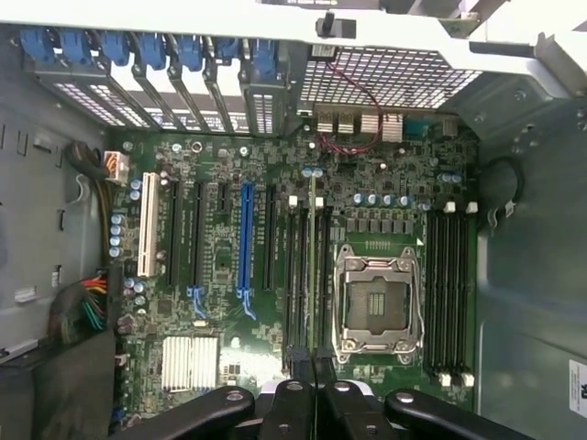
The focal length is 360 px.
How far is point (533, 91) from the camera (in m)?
0.20
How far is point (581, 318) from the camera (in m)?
0.22
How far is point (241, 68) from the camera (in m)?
0.21
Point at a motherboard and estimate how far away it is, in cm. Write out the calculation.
Position in the image: (258, 247)
Opposite edges: (125, 275), (475, 264)
Size in pixels = √((475 - 125)² + (275 - 264)²) = 350 px
Real size ≈ 30.7 cm
Depth = focal length × real size / size in pixels = 360 × 30.7 / 350 = 31.6 cm
